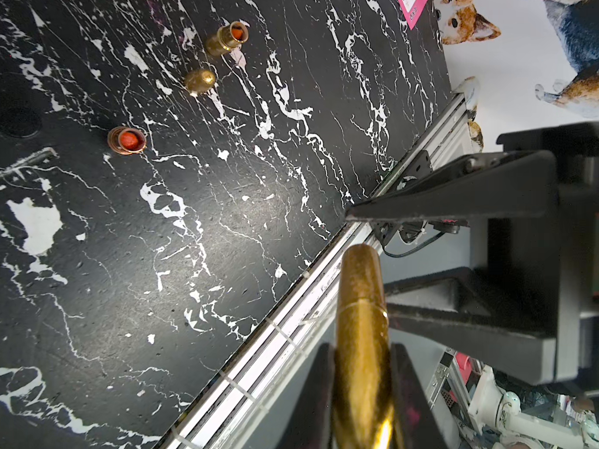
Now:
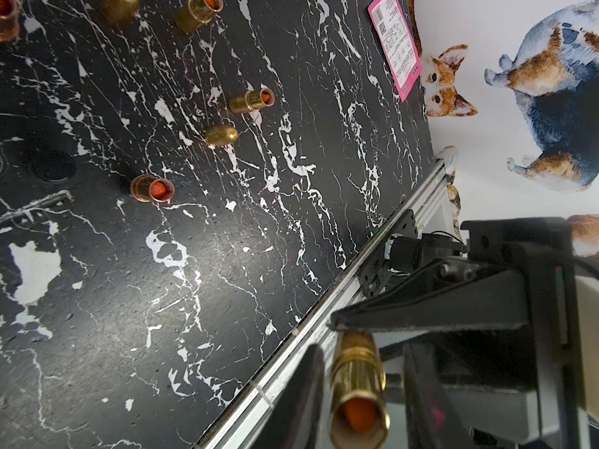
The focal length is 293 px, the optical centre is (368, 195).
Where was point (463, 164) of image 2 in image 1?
[486, 97]
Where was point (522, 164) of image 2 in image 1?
[553, 91]
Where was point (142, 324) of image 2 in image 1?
[151, 270]
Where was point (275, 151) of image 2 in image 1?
[265, 95]
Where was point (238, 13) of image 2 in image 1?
out of view
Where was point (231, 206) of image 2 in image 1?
[224, 155]
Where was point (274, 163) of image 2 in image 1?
[265, 108]
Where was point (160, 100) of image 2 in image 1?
[130, 47]
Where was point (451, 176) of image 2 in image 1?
[472, 111]
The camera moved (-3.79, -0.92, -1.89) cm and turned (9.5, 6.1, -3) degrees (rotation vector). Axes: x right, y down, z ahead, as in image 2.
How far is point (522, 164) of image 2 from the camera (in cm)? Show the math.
In image 1: (553, 91)
Lens distortion: small, but non-square pixels can throw off triangulation
Estimated depth ≈ 65.2 cm
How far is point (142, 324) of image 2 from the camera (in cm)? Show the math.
In image 1: (151, 270)
Lens distortion: small, but non-square pixels can throw off triangulation
Estimated depth ≈ 25.7 cm
